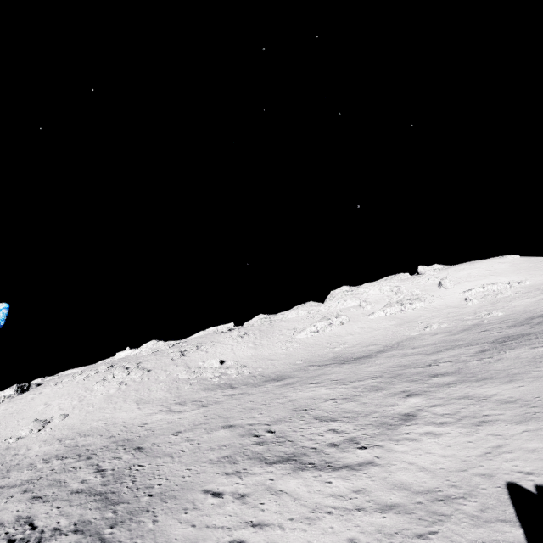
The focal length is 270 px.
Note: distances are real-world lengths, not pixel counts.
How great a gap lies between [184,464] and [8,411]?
38.6 metres

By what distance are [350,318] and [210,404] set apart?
1522 inches

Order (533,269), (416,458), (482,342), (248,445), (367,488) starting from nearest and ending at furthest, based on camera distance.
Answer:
(367,488), (416,458), (248,445), (482,342), (533,269)

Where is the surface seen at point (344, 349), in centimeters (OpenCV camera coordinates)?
(1170, 1266, 4378)

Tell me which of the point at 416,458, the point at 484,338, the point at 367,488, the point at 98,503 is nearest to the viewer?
the point at 367,488

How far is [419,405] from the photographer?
1748 cm

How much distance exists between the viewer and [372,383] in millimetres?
23375

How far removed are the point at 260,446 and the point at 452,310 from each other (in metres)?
46.9

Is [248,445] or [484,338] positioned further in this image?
[484,338]

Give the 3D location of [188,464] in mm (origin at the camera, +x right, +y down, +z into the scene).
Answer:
(-4908, 11453, 16109)

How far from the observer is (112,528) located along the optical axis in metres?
11.8

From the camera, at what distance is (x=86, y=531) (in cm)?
1183

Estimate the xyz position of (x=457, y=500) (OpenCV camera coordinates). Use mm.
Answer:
(6854, 8415, 9992)

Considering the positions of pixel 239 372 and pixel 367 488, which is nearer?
pixel 367 488

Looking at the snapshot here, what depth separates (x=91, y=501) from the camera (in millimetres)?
14023

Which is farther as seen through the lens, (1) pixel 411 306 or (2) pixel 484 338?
(1) pixel 411 306

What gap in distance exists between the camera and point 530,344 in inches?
891

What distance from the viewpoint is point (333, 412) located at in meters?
19.6

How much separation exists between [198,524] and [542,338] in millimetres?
29072

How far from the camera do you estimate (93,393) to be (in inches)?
1502

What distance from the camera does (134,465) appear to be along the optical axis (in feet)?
56.6

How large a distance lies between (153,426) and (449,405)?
940 inches

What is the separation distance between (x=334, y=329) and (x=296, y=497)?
145ft
